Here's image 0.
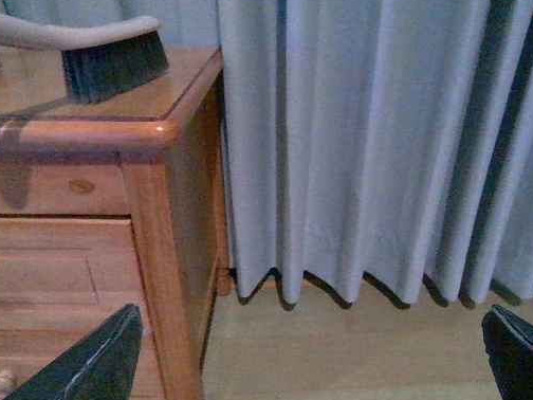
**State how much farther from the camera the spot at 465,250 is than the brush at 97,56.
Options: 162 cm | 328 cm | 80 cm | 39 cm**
39 cm

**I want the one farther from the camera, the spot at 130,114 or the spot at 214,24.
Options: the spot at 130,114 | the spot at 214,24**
the spot at 214,24

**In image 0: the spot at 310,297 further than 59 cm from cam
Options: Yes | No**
Yes

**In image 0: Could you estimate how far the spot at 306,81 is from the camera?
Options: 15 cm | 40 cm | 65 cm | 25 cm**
65 cm

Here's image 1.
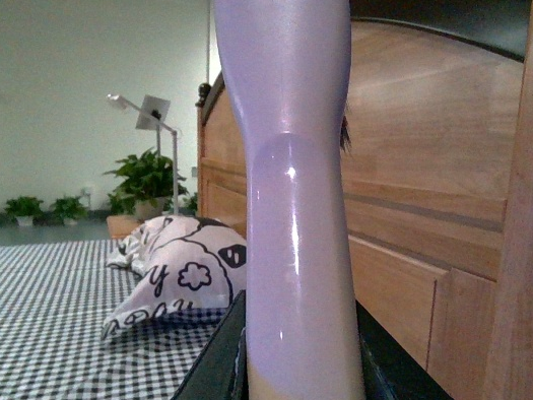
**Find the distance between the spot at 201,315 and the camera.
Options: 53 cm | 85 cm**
85 cm

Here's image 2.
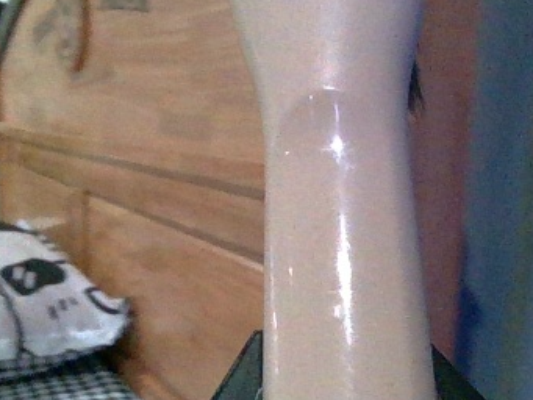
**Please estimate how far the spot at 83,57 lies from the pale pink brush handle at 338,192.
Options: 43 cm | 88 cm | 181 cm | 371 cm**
88 cm

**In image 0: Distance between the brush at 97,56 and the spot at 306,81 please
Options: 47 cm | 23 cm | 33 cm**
33 cm

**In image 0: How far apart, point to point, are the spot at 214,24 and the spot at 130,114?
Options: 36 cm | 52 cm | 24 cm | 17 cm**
36 cm

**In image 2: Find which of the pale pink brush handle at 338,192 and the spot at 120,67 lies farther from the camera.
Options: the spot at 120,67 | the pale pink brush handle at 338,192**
the spot at 120,67

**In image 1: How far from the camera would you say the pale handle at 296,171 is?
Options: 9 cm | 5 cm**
9 cm

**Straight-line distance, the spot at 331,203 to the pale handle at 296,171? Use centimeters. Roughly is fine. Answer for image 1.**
1 cm.

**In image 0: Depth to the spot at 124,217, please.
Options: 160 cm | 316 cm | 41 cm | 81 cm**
41 cm

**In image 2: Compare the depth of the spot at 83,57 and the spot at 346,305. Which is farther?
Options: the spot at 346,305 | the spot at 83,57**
the spot at 83,57

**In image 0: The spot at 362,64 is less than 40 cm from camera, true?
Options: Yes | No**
No

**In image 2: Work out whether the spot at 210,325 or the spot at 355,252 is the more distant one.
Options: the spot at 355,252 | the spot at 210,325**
the spot at 210,325

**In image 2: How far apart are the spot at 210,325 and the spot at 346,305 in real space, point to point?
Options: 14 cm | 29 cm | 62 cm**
62 cm

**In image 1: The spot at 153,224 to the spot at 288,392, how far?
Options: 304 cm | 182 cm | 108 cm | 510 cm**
108 cm

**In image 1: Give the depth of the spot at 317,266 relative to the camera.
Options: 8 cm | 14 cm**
8 cm

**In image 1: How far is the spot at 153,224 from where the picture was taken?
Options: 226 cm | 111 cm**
111 cm

